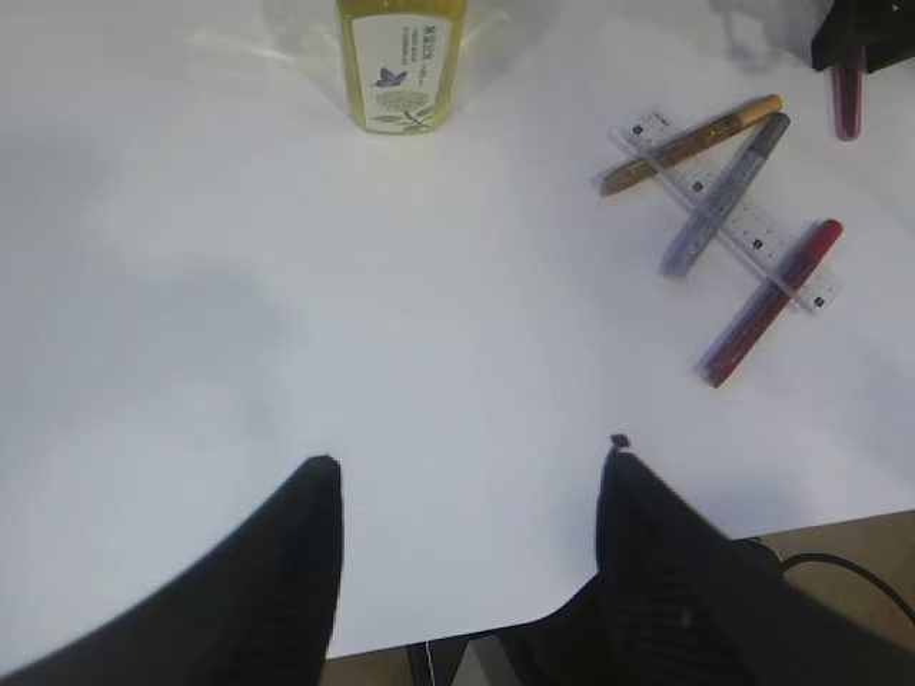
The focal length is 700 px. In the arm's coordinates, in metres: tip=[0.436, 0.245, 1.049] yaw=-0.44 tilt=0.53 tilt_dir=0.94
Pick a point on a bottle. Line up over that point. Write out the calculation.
Bottle: pixel (402, 43)
Where the gripper would land: (408, 451)
Error right in the picture ≈ -0.010 m
Error up in the picture ≈ 0.188 m
Picture right, in the arm's axes = (cos(yaw), sin(yaw)) = (cos(-0.44), sin(-0.44)) = (0.905, -0.426)
Picture up, in the arm's axes = (-sin(yaw), cos(yaw)) = (0.426, 0.905)
Move = error right × picture right + error up × picture up = -0.010 × (0.905, -0.426) + 0.188 × (0.426, 0.905) = (0.071, 0.174) m
Goal = tip + move = (0.436, 0.245) + (0.071, 0.174) = (0.507, 0.419) m
Distance to move = √(0.071² + 0.174²) = 0.188 m
Lined up already (within 0.02 m)? 0.188 ≥ 0.02, so no
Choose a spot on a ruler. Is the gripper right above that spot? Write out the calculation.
Ruler: pixel (751, 232)
Where the gripper would land: (408, 451)
Error right in the picture ≈ 0.212 m
Error up in the picture ≈ 0.137 m
Picture right, in the arm's axes = (cos(yaw), sin(yaw)) = (cos(-0.44), sin(-0.44)) = (0.905, -0.426)
Picture up, in the arm's axes = (-sin(yaw), cos(yaw)) = (0.426, 0.905)
Move = error right × picture right + error up × picture up = 0.212 × (0.905, -0.426) + 0.137 × (0.426, 0.905) = (0.250, 0.034) m
Goal = tip + move = (0.436, 0.245) + (0.250, 0.034) = (0.686, 0.279) m
Distance to move = √(0.250² + 0.034²) = 0.252 m
Lined up (within 0.02 m)? 0.252 ≥ 0.02, so no
